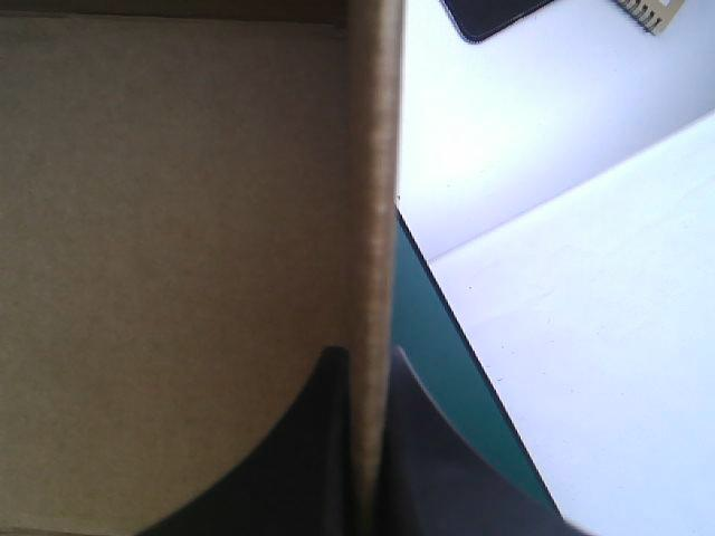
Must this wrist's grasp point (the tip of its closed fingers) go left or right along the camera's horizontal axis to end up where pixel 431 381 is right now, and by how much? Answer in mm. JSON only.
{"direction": "right", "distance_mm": 33}

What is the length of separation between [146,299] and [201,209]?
1.30 inches

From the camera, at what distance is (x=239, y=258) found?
161 mm

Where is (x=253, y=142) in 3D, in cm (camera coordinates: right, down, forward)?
(-2.9, -2.8, 15.5)

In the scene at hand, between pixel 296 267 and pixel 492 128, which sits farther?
pixel 492 128

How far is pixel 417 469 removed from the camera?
0.074 metres

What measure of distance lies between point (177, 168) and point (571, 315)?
196 millimetres

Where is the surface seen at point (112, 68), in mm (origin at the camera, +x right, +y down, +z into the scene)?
(-68, -48, 155)

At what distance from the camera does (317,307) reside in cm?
16.2

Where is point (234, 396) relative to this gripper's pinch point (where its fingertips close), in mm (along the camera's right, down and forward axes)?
(-39, 15, 48)

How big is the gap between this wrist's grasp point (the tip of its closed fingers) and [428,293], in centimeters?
13.1

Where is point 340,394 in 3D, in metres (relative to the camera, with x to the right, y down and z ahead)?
(-0.003, 0.026, 0.096)

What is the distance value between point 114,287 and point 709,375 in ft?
0.892

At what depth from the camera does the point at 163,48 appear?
0.153m

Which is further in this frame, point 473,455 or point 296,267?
point 296,267

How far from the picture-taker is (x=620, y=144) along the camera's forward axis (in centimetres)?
26.9

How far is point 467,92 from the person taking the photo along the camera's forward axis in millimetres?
261

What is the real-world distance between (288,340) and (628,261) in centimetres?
18.5

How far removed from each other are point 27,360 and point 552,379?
0.217m

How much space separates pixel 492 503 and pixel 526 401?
21.0 centimetres

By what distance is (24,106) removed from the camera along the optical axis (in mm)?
159

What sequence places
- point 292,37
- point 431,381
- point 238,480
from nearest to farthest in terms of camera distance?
point 238,480, point 292,37, point 431,381

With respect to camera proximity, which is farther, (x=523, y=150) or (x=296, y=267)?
(x=523, y=150)

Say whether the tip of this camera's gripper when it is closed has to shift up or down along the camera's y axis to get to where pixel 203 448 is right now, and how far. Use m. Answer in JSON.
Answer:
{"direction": "down", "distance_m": 0.033}

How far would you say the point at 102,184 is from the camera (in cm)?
16.1

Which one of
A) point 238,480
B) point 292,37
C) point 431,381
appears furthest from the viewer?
point 431,381

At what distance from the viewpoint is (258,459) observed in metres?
0.077
